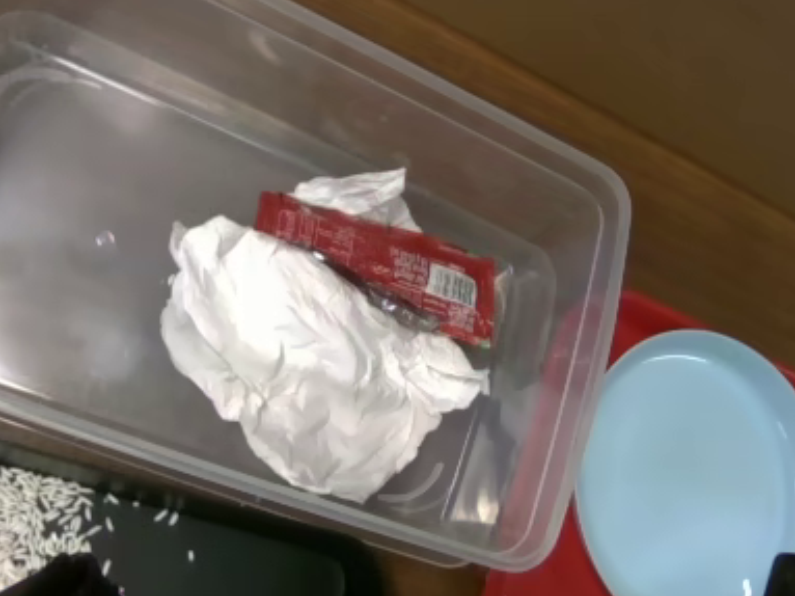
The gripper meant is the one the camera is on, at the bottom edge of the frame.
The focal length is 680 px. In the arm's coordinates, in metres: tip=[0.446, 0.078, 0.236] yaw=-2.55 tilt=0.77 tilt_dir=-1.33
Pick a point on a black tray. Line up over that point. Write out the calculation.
Black tray: at (281, 576)
Spot straight below the gripper: (271, 545)
Gap right in the image ≈ 0.005 m
Gap up in the image ≈ -0.014 m
Image right, in the arm's axes = (cos(yaw), sin(yaw)) = (cos(-2.55), sin(-2.55)) = (-0.830, -0.558)
Image up, in the arm's axes = (-sin(yaw), cos(yaw)) = (0.558, -0.830)
Move = gap right * image right + gap up * image up = 0.005 * (-0.830, -0.558) + (-0.014) * (0.558, -0.830) = (-0.012, 0.009) m
Goal = tip + move = (0.446, 0.078) + (-0.012, 0.009) = (0.434, 0.087) m
Length of the move = sqrt((-0.012)^2 + 0.009^2) = 0.015 m
Lined up already (within 0.02 m)? 0.015 < 0.02, so yes
